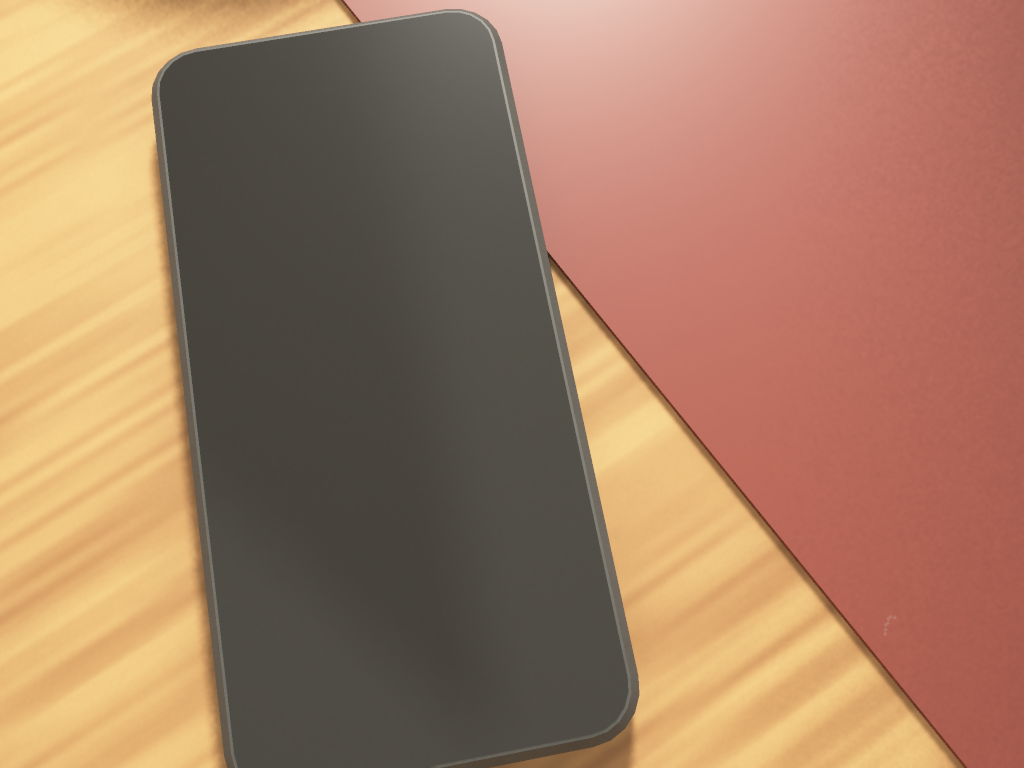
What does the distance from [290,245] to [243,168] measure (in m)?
0.019

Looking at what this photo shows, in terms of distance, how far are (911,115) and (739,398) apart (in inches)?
2.78

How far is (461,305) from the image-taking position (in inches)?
8.44

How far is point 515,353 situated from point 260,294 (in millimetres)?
48

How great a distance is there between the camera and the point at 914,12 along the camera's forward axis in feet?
0.799

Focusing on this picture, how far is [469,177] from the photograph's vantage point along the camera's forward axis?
0.222 metres

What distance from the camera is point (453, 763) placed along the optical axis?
0.625 feet

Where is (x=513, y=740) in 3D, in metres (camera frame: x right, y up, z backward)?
(0.000, -0.058, -0.192)

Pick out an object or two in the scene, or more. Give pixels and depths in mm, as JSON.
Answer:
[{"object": "phone", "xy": [382, 407], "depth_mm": 208}]

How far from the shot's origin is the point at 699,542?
211mm

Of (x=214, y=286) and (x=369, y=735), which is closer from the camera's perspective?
(x=369, y=735)

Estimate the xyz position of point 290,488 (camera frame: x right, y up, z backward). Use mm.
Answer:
(-38, -18, -204)

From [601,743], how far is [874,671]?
5.1 cm

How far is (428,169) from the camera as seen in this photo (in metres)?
0.223

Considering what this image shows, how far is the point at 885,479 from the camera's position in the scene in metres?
0.214

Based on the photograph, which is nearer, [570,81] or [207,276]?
[207,276]

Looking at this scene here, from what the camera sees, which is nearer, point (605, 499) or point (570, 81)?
point (605, 499)

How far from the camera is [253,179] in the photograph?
0.727 feet
